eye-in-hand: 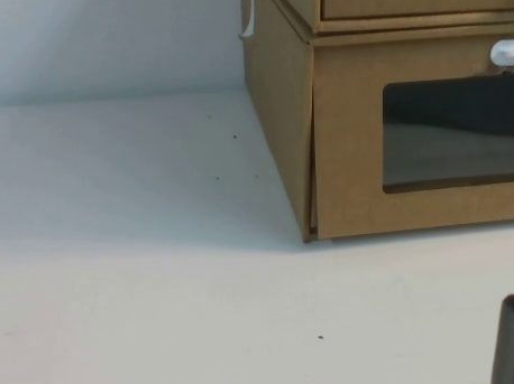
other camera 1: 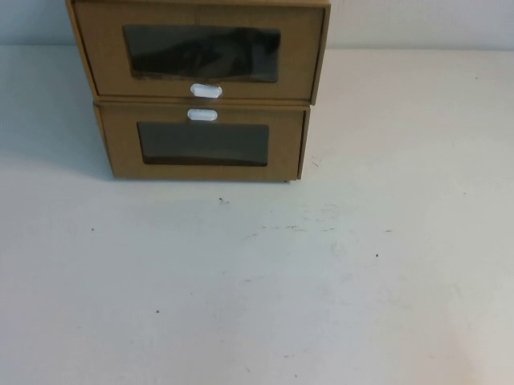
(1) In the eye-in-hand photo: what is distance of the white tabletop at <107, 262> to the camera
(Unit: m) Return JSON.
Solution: {"result_m": 0.443}
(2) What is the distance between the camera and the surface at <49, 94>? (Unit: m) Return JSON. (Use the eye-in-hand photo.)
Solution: {"result_m": 0.700}
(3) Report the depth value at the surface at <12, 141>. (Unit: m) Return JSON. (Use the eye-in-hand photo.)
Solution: {"result_m": 0.617}
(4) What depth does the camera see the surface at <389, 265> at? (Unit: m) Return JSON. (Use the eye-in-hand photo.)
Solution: {"result_m": 0.432}
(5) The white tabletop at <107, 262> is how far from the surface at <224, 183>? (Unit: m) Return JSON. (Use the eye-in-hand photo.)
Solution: {"result_m": 0.129}
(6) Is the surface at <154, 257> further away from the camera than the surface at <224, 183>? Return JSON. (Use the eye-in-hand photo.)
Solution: {"result": false}
